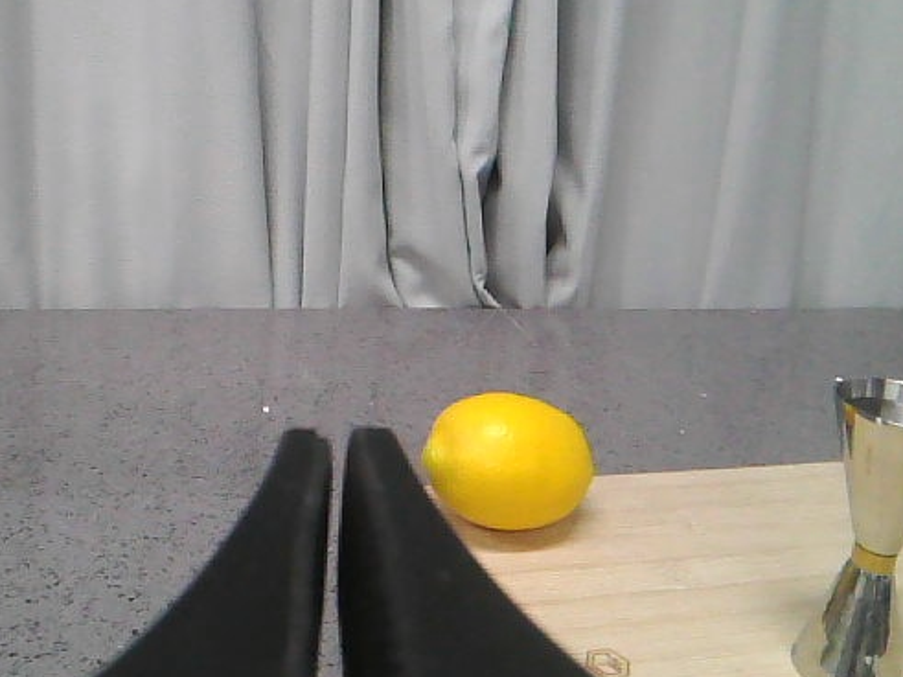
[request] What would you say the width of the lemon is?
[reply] It measures about 7.7 centimeters.
